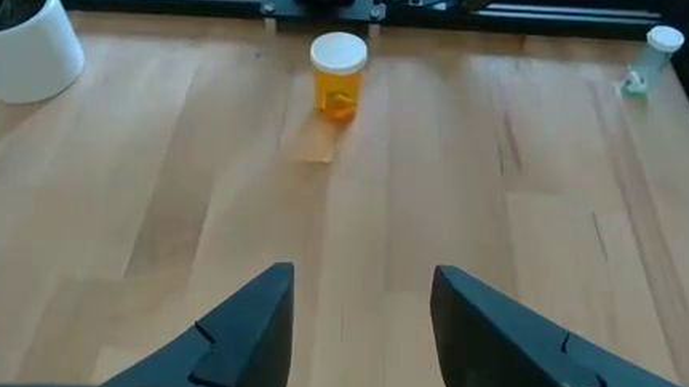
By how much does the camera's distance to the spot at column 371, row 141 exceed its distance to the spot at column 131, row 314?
The spot at column 371, row 141 is farther by 0.105m.
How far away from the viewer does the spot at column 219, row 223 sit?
Estimated at 0.400m.
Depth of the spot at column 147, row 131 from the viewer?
The camera is 0.455m from the spot at column 147, row 131.
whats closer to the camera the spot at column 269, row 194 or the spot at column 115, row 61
The spot at column 269, row 194 is nearer.
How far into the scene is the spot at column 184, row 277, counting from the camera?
The spot at column 184, row 277 sits about 0.371m away.
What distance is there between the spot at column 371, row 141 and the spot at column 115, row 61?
It's about 0.275m.
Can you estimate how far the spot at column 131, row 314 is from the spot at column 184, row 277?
Somewhere around 0.044m.
